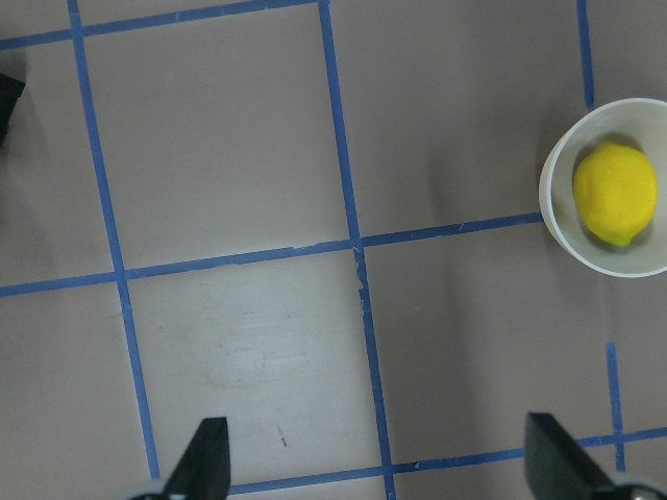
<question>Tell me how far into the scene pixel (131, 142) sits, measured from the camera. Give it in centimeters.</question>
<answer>47.4 cm</answer>
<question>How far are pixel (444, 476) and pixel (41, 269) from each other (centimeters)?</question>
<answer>46.4 cm</answer>
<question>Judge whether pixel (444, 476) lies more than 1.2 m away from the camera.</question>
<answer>no</answer>
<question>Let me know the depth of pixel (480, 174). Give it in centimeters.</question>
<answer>47.5 cm</answer>
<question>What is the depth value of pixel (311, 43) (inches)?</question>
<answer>18.3 in</answer>
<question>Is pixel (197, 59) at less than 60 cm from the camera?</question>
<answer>yes</answer>
